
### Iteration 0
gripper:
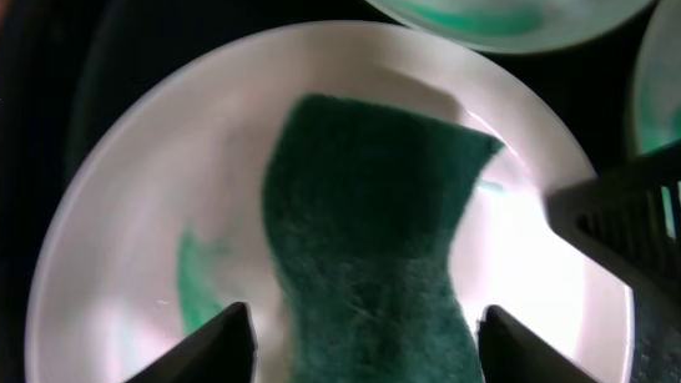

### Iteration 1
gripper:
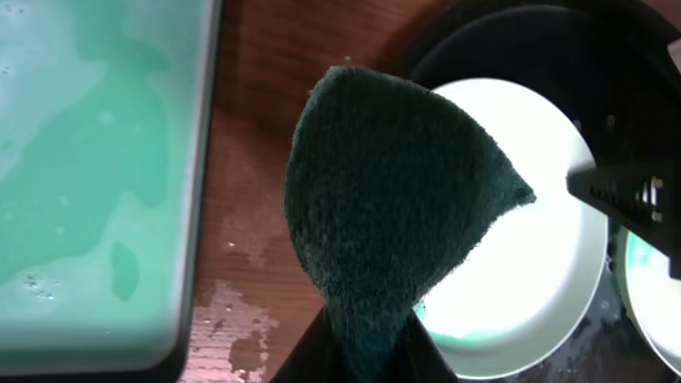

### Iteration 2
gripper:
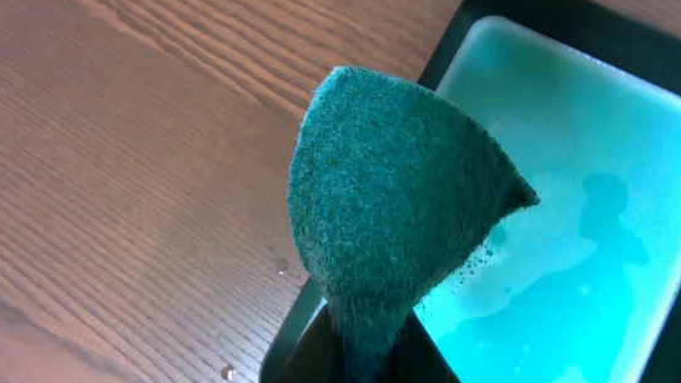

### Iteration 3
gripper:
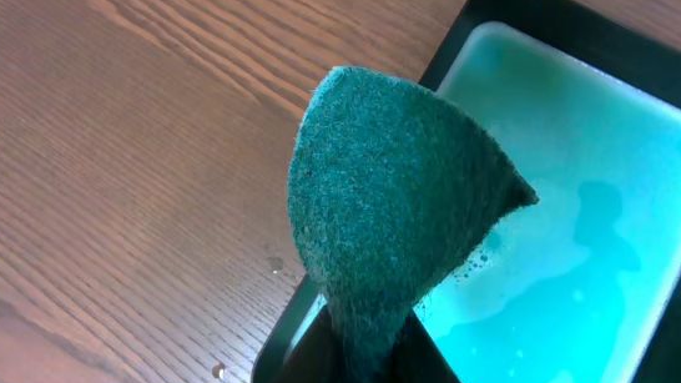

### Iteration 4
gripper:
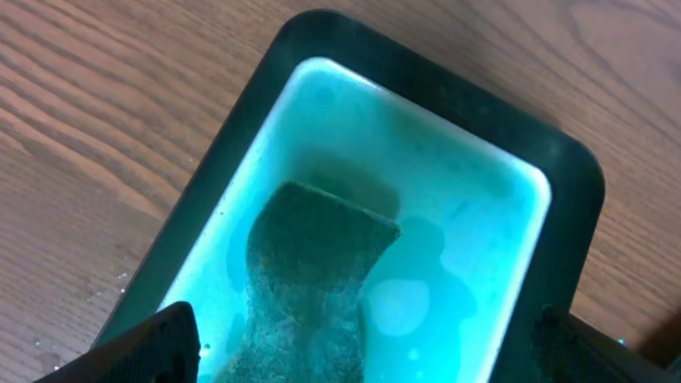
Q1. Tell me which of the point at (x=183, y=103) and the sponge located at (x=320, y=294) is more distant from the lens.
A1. The point at (x=183, y=103)

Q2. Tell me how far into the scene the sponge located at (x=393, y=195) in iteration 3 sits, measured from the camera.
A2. About 7.3 cm

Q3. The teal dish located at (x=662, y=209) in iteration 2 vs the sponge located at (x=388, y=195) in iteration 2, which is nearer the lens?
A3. The sponge

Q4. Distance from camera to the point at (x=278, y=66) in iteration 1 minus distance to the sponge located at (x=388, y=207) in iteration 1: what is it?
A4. About 16.1 cm

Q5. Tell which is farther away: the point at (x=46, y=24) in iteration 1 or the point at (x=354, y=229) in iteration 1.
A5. The point at (x=46, y=24) in iteration 1

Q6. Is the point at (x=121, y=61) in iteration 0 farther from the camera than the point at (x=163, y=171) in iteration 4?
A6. No

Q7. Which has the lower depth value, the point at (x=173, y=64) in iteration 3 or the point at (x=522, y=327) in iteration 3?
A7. The point at (x=522, y=327) in iteration 3

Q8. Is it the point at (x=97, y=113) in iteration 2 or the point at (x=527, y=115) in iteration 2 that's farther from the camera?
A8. The point at (x=97, y=113) in iteration 2

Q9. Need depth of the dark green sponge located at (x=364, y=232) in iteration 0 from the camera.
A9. About 11.2 cm

